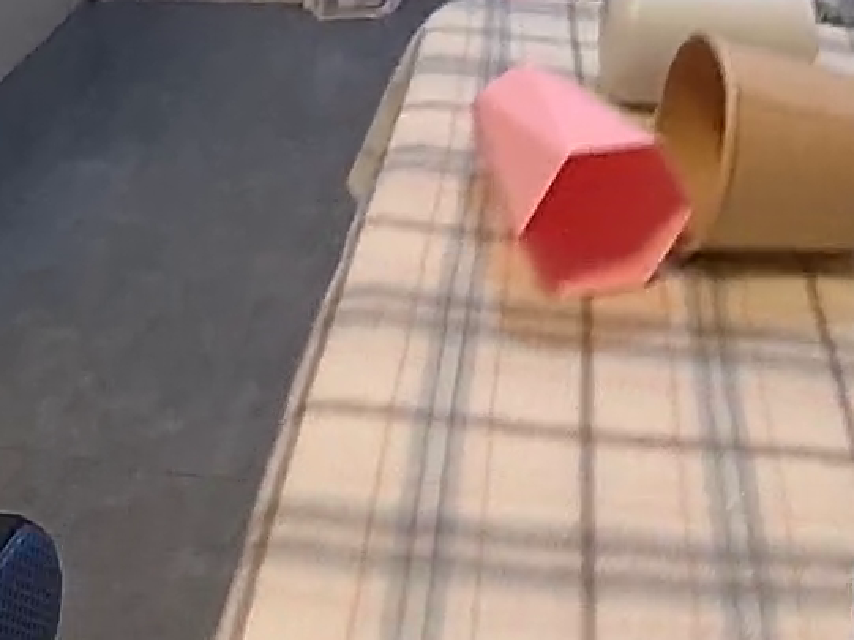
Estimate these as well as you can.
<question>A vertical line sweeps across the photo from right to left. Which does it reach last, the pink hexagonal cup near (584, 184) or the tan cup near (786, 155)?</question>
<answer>The pink hexagonal cup</answer>
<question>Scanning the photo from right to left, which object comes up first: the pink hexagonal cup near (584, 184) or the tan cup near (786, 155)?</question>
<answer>The tan cup</answer>
